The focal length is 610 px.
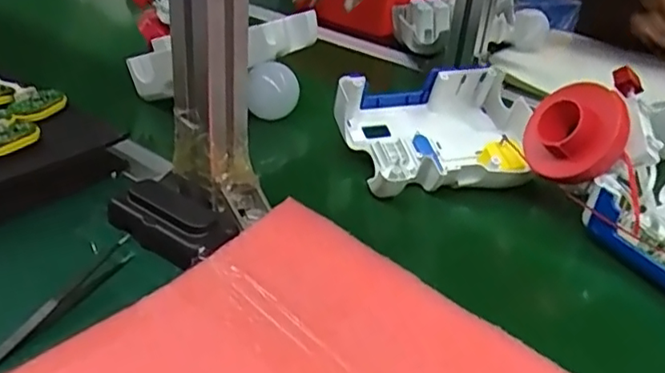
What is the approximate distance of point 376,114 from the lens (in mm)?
624

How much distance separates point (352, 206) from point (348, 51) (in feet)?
0.868

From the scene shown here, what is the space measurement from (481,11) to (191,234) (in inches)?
19.65

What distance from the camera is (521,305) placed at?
0.584m

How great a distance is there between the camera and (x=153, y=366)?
0.337 metres

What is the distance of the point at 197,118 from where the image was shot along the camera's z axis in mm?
446

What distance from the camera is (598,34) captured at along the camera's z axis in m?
1.021

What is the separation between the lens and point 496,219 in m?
0.581

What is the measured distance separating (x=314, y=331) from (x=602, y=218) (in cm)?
26.0

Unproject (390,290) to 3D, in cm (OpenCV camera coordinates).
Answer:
(3.9, 7.1, 41.0)

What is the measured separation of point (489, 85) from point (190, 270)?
384 mm

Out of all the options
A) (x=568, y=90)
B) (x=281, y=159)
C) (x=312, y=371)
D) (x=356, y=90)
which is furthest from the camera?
(x=281, y=159)

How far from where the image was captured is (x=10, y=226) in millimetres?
451

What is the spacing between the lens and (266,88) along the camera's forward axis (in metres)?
0.622

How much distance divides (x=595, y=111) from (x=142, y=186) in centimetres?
37.2

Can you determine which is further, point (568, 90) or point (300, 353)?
point (568, 90)

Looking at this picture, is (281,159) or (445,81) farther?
(281,159)

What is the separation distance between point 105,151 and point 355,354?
0.936 feet

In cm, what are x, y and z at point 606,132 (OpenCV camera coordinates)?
(21.9, -4.3, 48.5)

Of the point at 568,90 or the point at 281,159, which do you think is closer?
the point at 568,90

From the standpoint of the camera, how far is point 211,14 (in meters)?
0.410

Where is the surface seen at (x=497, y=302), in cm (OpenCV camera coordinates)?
(16.2, 11.4, 59.4)

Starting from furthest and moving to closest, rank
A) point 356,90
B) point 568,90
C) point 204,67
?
1. point 356,90
2. point 568,90
3. point 204,67
